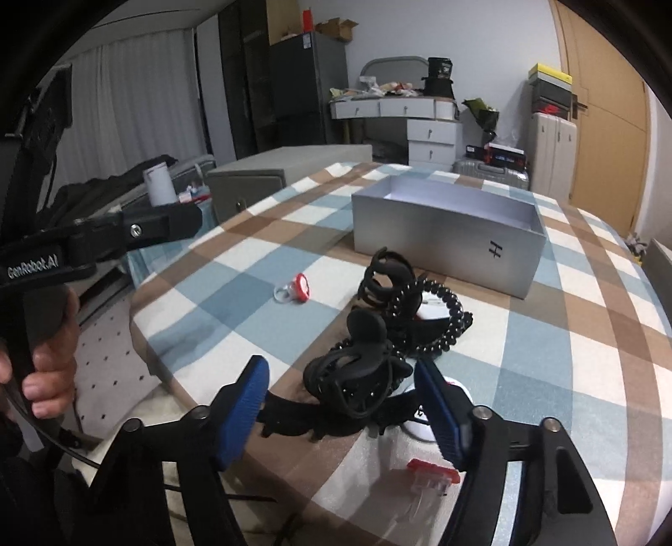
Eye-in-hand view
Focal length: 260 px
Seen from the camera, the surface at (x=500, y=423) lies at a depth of 6.2 cm.
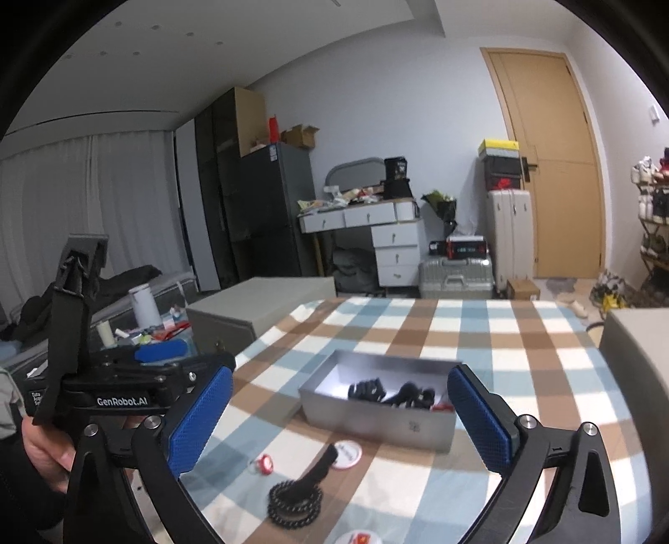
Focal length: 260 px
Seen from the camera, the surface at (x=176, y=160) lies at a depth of 264.7 cm.
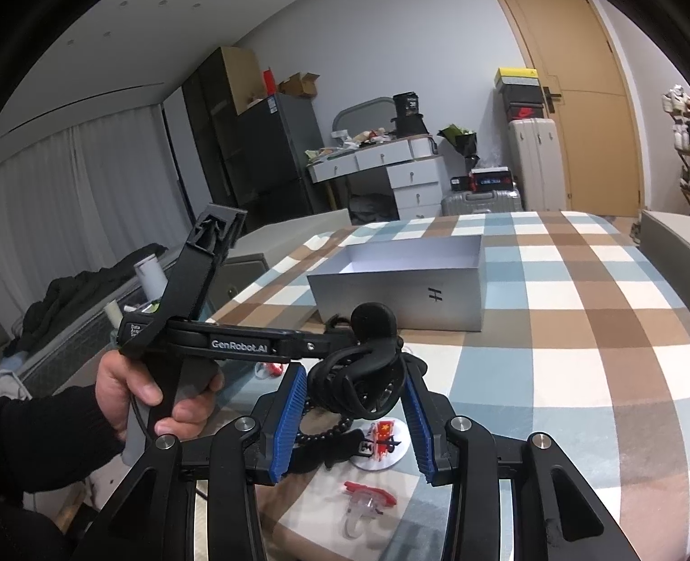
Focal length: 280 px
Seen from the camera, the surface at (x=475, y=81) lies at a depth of 152.5 cm.
